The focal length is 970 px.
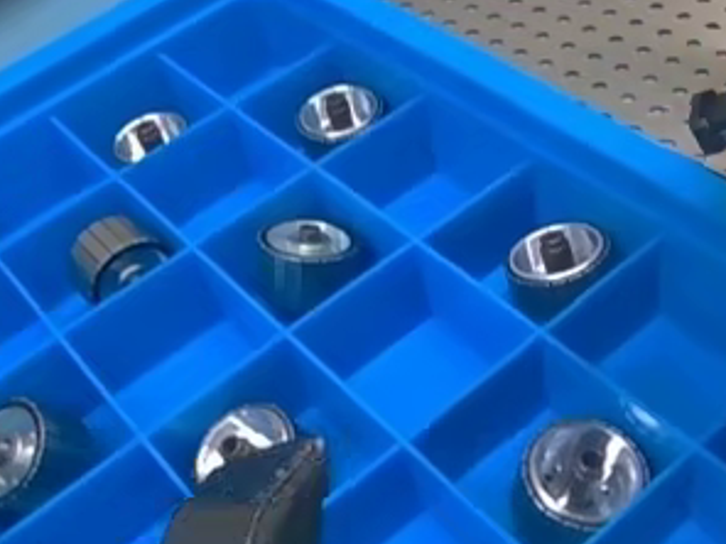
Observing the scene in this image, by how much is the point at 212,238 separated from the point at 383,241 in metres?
0.06

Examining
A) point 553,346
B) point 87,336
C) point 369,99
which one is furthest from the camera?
point 369,99

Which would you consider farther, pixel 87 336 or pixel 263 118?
pixel 263 118

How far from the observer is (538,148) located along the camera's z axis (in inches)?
12.41

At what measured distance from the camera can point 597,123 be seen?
0.987 ft

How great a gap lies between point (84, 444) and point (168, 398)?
3.1cm

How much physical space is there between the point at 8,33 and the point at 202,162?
0.22 m

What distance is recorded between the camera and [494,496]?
26.1 cm

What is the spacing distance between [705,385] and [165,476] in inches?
6.33

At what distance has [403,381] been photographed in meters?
0.30

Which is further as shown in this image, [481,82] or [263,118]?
[263,118]

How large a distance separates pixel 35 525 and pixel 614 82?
0.28 m

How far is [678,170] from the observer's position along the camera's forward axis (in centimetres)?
27.9

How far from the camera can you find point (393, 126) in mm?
354

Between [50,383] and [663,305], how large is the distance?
0.643 ft

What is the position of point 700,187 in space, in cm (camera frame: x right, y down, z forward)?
(9.7, -2.4, 27.3)

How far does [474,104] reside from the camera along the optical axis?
13.15 inches

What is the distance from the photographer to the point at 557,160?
0.31m

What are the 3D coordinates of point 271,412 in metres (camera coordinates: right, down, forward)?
(-0.027, 0.042, 0.280)

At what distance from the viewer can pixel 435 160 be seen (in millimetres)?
366

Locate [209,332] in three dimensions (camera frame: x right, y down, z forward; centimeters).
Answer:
(-5.1, 2.1, 32.8)

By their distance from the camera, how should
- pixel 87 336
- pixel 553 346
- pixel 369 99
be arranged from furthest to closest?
pixel 369 99
pixel 87 336
pixel 553 346
